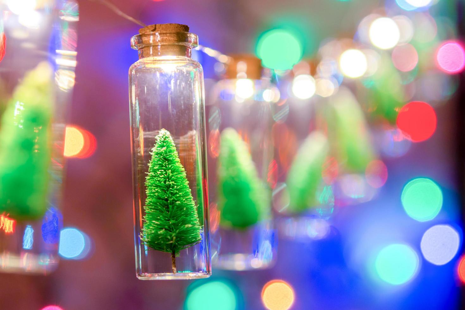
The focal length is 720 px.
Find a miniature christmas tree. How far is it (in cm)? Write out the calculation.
Pixel: (169, 201)
Edge pixels: (162, 129), (175, 273)
Apparent size = √((175 - 162)² + (273 - 129)²) = 145 px
True size ≈ 4.7 cm
Depth = focal length × true size / apparent size = 720 × 4.7 / 145 = 23.3 cm
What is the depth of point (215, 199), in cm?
28.7
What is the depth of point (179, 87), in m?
0.248
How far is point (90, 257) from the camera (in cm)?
31.0
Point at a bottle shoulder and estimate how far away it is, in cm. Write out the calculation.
Pixel: (165, 64)
Edge pixels: (129, 67), (200, 64)
Apparent size = √((200 - 129)² + (67 - 64)²) = 71 px
True size ≈ 2.4 cm
Depth = focal length × true size / apparent size = 720 × 2.4 / 71 = 24.3 cm
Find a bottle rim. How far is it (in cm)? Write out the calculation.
Pixel: (164, 39)
Edge pixels: (130, 41), (198, 38)
Apparent size = √((198 - 130)² + (41 - 38)²) = 68 px
True size ≈ 2.3 cm
Depth = focal length × true size / apparent size = 720 × 2.3 / 68 = 24.4 cm
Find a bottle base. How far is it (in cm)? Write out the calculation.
Pixel: (173, 275)
Edge pixels: (136, 276), (211, 275)
Apparent size = √((211 - 136)² + (276 - 275)²) = 75 px
True size ≈ 2.5 cm
Depth = focal length × true size / apparent size = 720 × 2.5 / 75 = 24.0 cm
